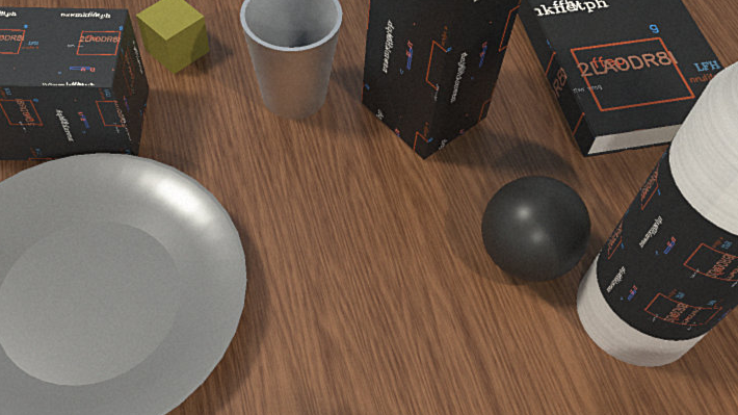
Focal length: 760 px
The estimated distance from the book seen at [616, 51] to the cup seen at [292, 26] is 24 cm.
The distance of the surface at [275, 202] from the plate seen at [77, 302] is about 14 cm.
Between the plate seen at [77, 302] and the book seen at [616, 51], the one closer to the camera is the plate.
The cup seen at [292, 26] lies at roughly 55 cm from the camera.
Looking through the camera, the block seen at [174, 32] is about 55 cm away.
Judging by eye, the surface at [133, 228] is 50 cm from the camera.
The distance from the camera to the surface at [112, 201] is 50 cm.
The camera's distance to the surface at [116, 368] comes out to 44 cm.
